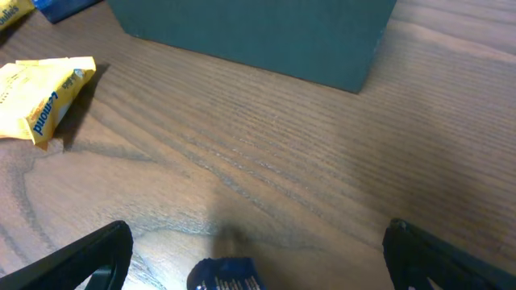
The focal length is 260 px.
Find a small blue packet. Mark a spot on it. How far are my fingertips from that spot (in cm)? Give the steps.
Where the fingertips would meet: pixel (255, 239), depth ~ 9.5 cm
Small blue packet: pixel (230, 276), depth ~ 11.8 cm
Ahead = object depth - fingertip depth = 11.8 - 9.5 = 2.3 cm
Right of the fingertips ~ -1.1 cm
Down from the fingertips ~ 2.6 cm
Distance = sqrt(ahead**2 + right**2 + down**2) = sqrt(2.3**2 + (-1.1)**2 + 2.6**2) = 3.6 cm
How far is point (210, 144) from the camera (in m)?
0.17
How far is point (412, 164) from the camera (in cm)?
15.8
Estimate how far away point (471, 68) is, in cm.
19.0
